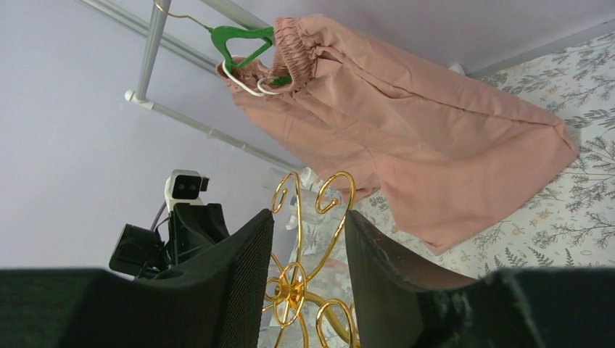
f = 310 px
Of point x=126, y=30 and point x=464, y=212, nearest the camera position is point x=464, y=212.
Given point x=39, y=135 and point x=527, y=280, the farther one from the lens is point x=39, y=135.
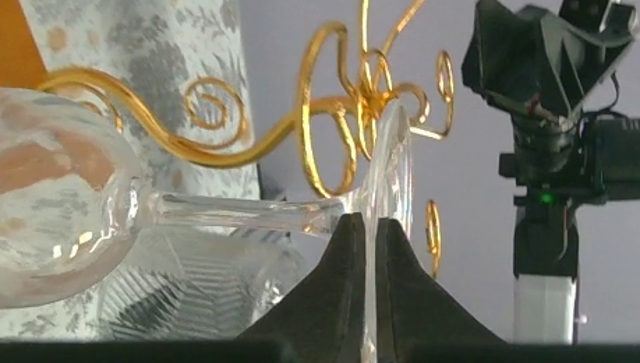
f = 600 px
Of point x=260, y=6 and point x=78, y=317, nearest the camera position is point x=78, y=317.
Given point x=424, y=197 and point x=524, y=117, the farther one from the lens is point x=424, y=197.
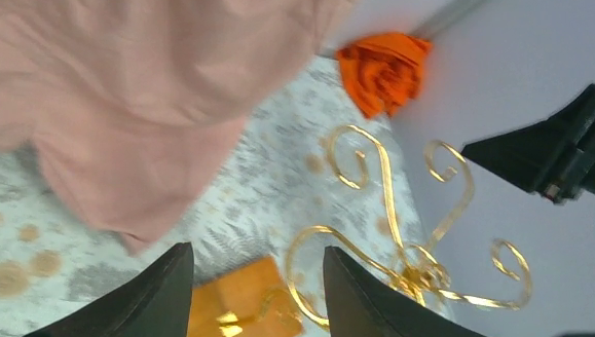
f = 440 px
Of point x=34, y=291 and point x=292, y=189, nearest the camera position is point x=34, y=291.
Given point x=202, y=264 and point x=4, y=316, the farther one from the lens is point x=202, y=264.
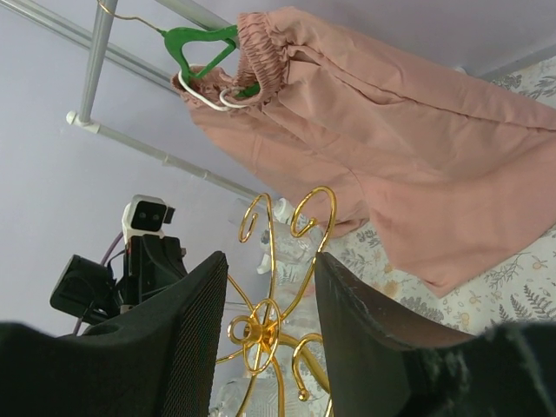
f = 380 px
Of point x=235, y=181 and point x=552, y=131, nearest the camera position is point x=552, y=131.
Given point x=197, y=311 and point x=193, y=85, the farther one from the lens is point x=193, y=85.
